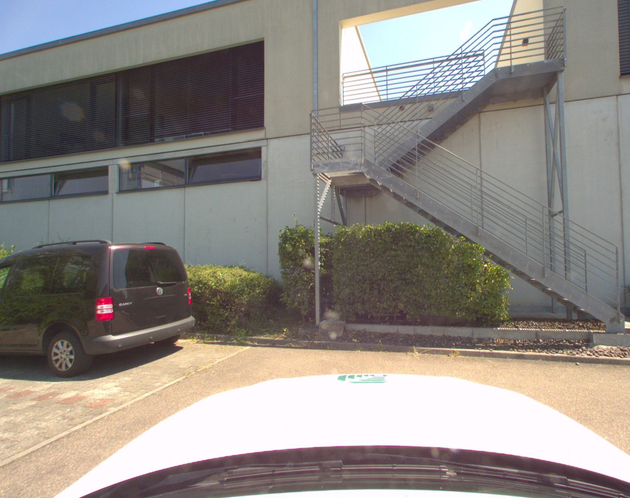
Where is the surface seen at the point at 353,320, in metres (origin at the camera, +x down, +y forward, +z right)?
(1.49, 6.51, 0.85)

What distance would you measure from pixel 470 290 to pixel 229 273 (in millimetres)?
4911

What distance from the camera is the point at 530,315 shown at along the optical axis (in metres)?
5.92

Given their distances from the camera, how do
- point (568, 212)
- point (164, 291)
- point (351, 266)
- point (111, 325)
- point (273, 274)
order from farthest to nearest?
point (273, 274), point (568, 212), point (351, 266), point (164, 291), point (111, 325)

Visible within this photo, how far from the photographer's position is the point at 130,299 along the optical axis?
4.87m

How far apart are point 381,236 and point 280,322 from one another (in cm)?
276

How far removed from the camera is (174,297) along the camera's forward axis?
5.44 m

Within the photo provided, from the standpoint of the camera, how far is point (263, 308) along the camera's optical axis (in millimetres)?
6855

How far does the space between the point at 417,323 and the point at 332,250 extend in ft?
8.46

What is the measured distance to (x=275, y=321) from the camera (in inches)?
254

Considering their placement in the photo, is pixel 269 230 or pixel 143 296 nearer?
pixel 143 296

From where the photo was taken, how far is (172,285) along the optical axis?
17.5 ft

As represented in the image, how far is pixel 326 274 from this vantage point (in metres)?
6.97

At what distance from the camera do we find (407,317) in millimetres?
5498

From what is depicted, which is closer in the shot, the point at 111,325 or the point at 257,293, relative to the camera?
the point at 111,325

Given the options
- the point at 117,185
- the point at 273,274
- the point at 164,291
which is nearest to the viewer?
the point at 164,291

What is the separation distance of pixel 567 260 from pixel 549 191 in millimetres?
1760

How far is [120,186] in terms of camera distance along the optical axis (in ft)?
37.9

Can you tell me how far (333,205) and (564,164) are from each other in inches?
190

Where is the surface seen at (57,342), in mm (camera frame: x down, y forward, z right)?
(1288, 4873, -3533)

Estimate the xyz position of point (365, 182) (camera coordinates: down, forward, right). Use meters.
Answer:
(-1.48, 6.95, 1.17)

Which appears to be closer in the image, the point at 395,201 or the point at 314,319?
the point at 314,319

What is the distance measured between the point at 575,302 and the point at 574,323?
2.26 feet
